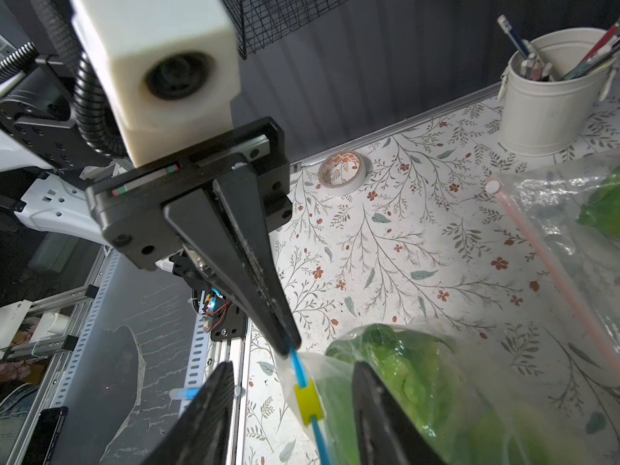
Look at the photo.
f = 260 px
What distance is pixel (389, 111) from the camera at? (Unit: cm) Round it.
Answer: 56 centimeters, roughly.
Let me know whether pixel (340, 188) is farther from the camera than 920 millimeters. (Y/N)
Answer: N
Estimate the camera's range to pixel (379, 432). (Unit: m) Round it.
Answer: The camera is 0.07 meters from pixel (379, 432).
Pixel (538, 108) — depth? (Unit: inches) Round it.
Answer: 13 inches from the camera.
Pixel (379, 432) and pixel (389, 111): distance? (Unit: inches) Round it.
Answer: ~23 inches
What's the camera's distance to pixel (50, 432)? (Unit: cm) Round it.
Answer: It's roughly 49 centimeters from the lens.
